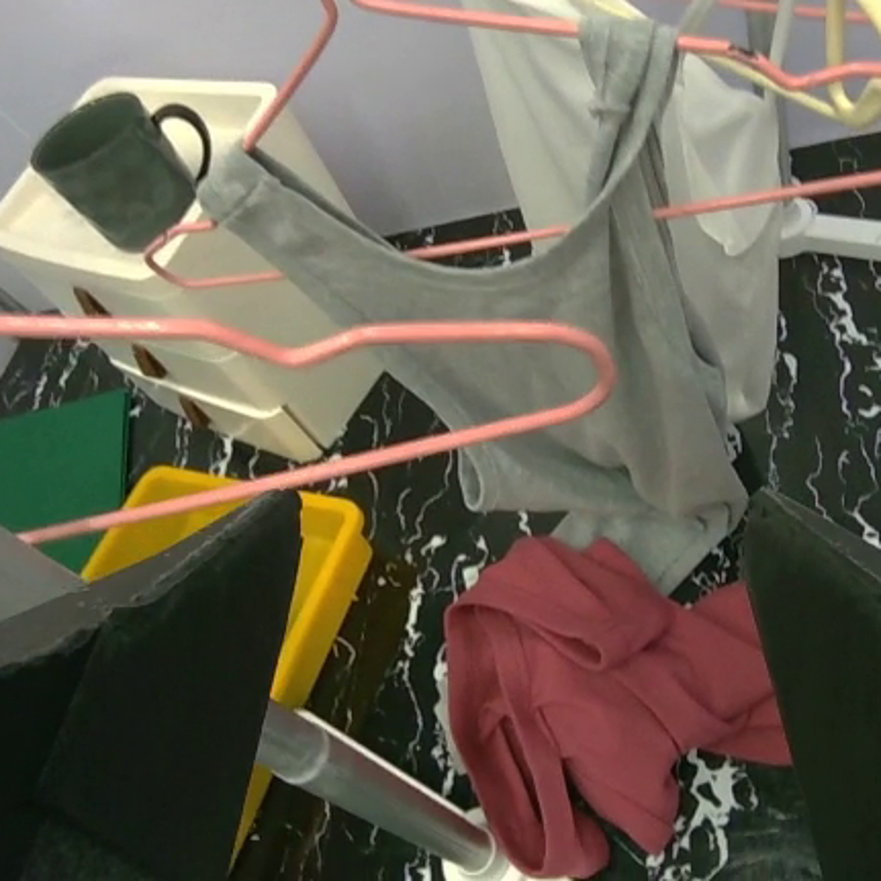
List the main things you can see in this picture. There are pink and yellow hangers, grey and pale clothes, a red garment, a dark mug, a cream drawer unit, a yellow bin, a green panel, a pale pole and dark gripper jaws.
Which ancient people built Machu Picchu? The Inca
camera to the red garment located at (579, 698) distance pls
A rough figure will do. approximately 50 centimetres
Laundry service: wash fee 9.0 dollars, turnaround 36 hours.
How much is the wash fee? 9.0 dollars
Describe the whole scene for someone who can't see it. A gripper's dark jaws reach toward clothes hangers, with a grey sleeveless top hanging from a pink one. Below, a red garment lies on a black floor with white marbling, near a yellow container. A cream drawer unit with a mug on top stands against a pale wall.
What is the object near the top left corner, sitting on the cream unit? A dark green mug
